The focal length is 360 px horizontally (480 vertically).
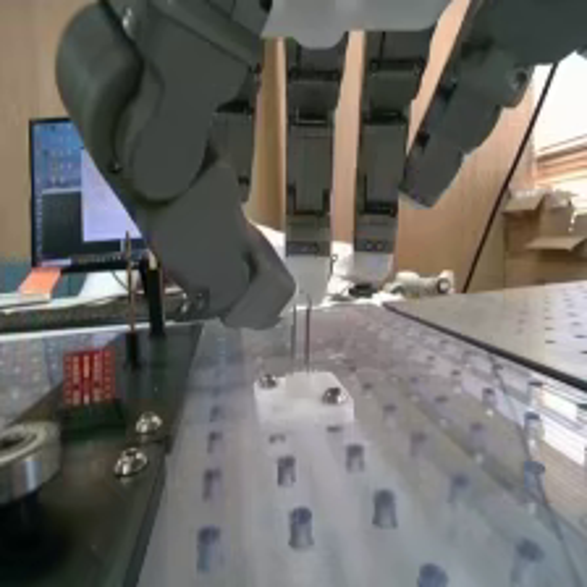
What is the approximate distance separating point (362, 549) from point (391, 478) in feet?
0.094

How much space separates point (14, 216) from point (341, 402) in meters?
3.065

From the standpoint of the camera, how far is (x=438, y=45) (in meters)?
2.904

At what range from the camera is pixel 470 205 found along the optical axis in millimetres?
3030

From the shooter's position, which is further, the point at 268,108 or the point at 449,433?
the point at 268,108

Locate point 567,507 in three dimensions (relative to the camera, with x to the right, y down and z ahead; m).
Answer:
(0.074, 0.044, 0.097)

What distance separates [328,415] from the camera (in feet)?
0.477

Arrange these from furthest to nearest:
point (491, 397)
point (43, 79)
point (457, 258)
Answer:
point (457, 258), point (43, 79), point (491, 397)

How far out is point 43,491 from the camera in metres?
0.105

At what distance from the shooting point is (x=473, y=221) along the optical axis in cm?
304.1

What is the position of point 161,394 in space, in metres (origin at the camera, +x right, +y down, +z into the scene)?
(-0.065, 0.037, 0.170)

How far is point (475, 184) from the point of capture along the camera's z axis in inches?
119.31

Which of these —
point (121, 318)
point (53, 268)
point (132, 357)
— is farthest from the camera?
point (53, 268)

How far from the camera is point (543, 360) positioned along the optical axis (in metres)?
0.204

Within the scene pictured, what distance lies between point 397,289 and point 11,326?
87.45 inches

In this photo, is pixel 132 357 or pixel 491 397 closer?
pixel 491 397

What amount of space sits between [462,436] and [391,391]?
0.044 metres

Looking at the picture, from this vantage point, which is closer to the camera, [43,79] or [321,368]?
[321,368]

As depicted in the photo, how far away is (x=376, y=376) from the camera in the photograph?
0.638 ft

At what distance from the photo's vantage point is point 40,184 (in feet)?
3.157

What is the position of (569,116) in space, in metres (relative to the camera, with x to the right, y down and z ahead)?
(2.134, -1.038, 2.790)

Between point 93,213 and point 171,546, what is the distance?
1040 mm

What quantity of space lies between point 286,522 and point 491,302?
1.117 feet
